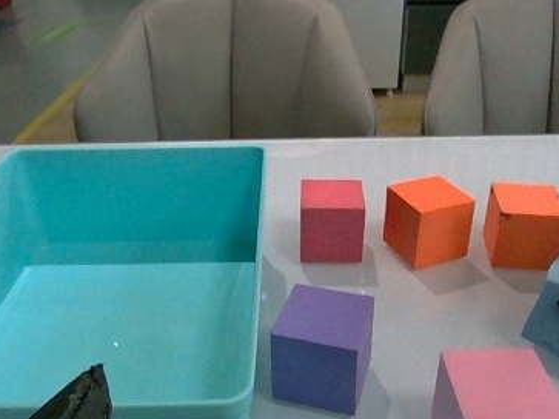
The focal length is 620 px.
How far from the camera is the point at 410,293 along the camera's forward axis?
1.771 ft

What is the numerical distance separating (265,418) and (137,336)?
5.29 inches

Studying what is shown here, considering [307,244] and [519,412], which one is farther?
[307,244]

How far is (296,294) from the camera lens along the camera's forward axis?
1.417 feet

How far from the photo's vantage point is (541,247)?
1.800 feet

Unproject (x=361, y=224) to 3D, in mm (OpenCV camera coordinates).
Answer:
(74, 14, 558)

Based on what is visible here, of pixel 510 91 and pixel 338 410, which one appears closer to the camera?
pixel 338 410

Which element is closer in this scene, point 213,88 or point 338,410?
point 338,410

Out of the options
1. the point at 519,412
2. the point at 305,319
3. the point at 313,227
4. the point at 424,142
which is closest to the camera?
the point at 519,412

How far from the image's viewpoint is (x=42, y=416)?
0.084 m

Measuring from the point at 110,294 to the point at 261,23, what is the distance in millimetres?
627

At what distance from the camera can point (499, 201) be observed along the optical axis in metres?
0.554

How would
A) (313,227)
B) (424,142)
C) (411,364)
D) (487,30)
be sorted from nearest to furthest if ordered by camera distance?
(411,364) → (313,227) → (424,142) → (487,30)

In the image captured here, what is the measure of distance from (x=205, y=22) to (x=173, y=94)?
0.131 m

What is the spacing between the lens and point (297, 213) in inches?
26.29

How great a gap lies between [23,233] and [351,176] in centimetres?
37.7

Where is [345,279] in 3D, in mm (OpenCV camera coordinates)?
(61, 64, 560)

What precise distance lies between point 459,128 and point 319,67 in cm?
24.3

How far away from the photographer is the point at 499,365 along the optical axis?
14.38 inches

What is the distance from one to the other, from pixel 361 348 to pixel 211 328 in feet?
0.490

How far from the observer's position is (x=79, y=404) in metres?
0.088

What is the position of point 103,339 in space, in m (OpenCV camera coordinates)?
(-0.140, 0.104, 0.488)

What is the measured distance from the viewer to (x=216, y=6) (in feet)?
3.392
